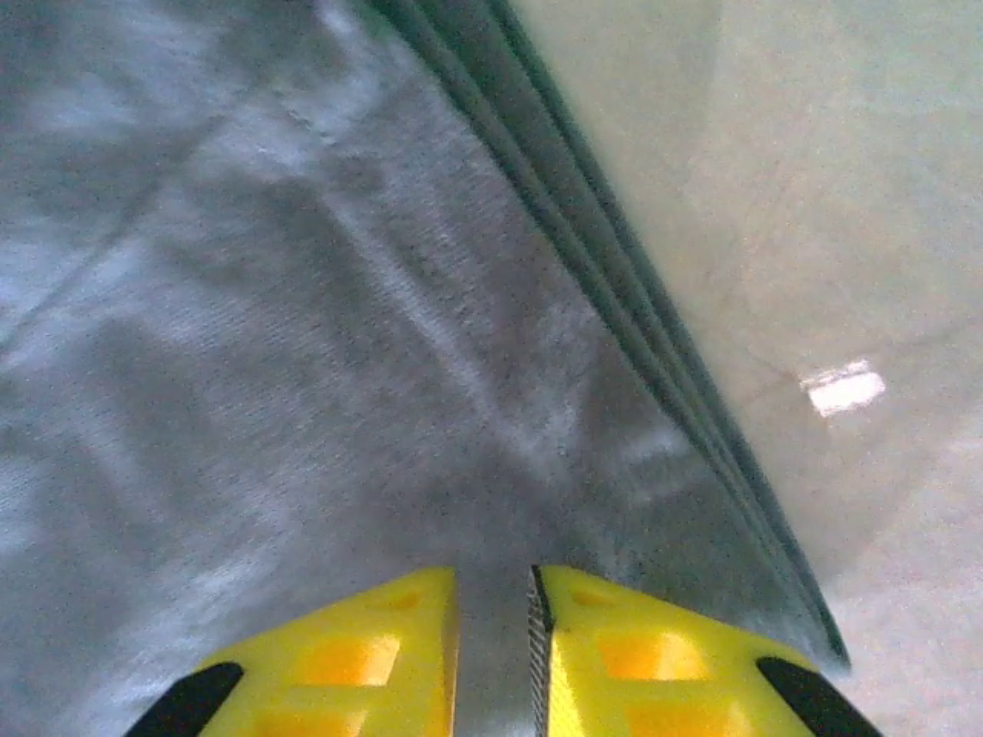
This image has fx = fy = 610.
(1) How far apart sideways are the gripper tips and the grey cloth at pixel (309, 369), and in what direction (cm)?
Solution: left by 2.9
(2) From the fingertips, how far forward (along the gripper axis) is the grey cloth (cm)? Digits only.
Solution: 1.8
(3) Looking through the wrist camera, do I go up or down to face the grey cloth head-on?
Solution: up
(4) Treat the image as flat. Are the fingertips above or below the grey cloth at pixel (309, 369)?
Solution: below
